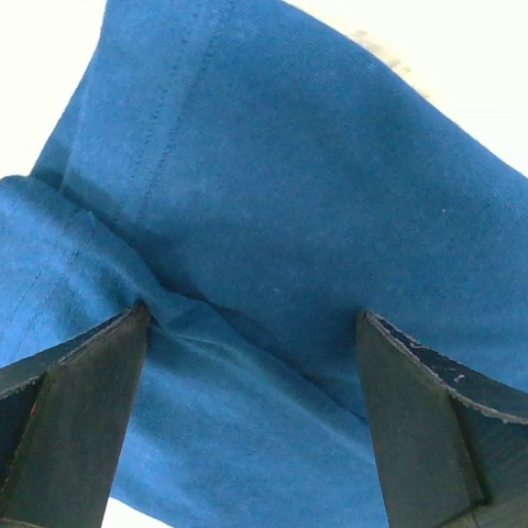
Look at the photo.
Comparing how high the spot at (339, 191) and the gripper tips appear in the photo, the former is higher.
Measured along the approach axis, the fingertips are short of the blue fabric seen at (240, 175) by 2.2 cm.
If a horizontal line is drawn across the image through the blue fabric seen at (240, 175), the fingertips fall below it.
